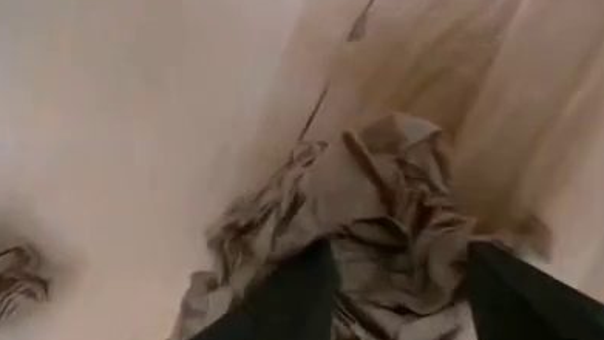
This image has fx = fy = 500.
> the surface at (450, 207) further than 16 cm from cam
no
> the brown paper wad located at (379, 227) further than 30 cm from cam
no
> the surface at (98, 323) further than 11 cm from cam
yes
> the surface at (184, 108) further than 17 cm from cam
no
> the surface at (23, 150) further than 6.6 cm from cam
yes
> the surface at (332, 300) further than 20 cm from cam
no
